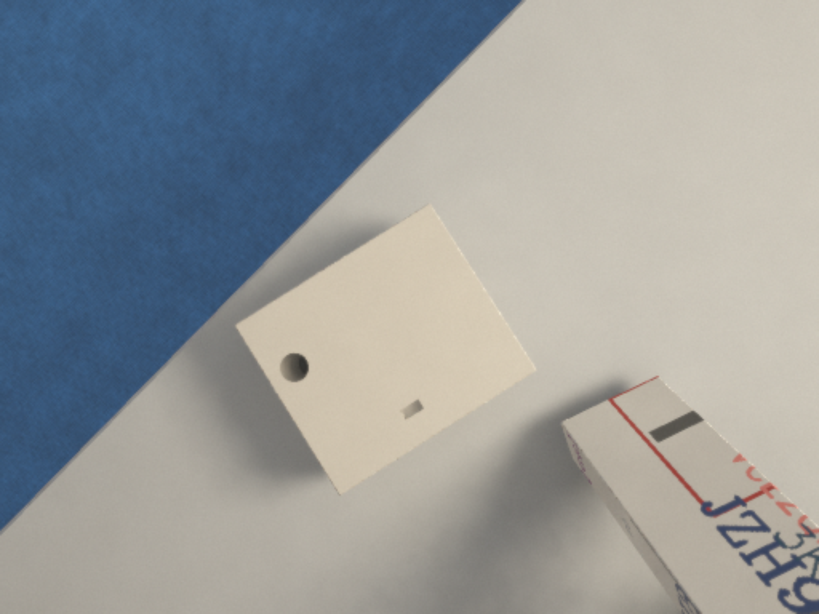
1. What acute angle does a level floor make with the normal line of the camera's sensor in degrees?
Roughly 87 degrees.
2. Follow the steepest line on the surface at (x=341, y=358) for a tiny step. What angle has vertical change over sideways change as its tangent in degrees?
Roughly 0 degrees.
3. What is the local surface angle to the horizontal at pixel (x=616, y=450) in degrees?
Roughly 57 degrees.
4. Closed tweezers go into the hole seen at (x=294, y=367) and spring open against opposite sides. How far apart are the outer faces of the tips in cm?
Roughly 1.1 cm.
